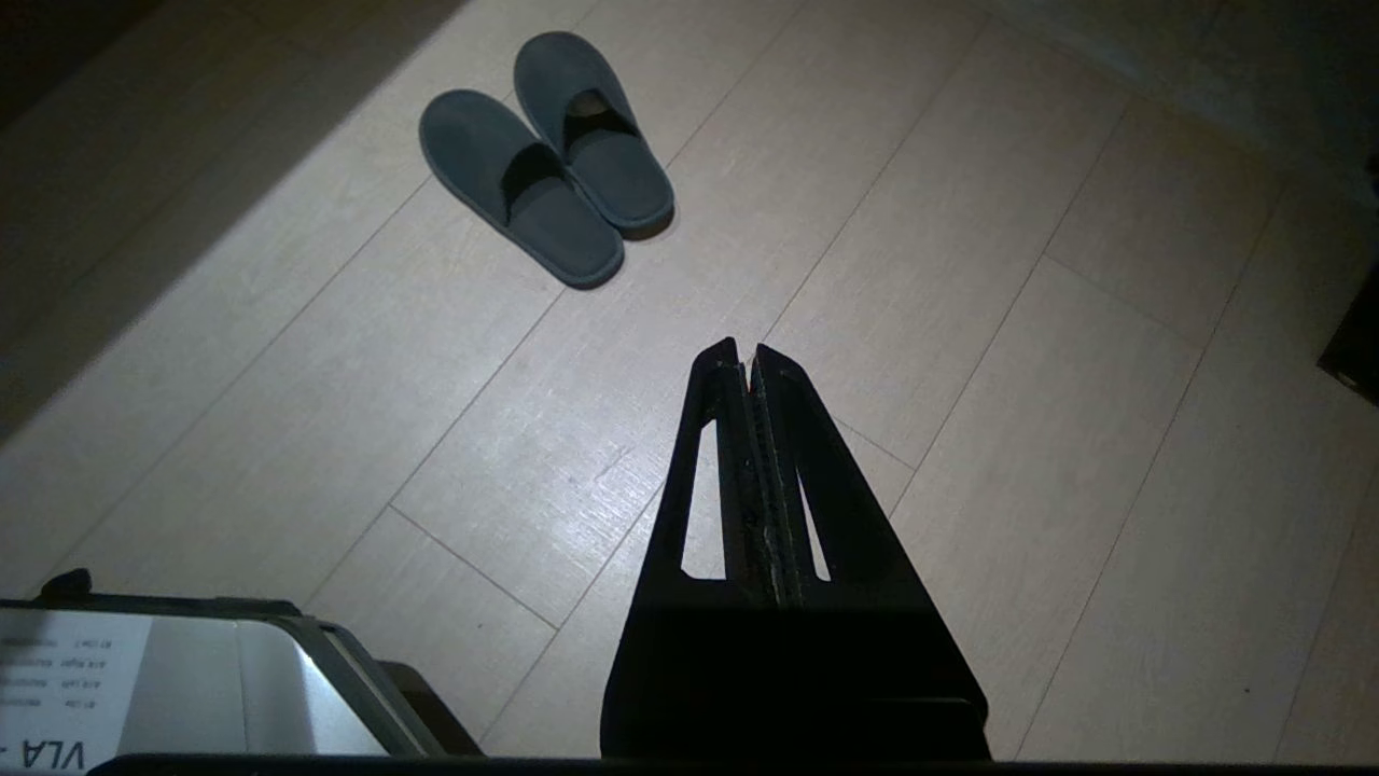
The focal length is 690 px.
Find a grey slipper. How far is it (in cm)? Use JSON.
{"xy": [496, 165], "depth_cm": 68.9}
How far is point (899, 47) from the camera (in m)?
0.847
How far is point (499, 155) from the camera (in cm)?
68.8
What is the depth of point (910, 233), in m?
0.770
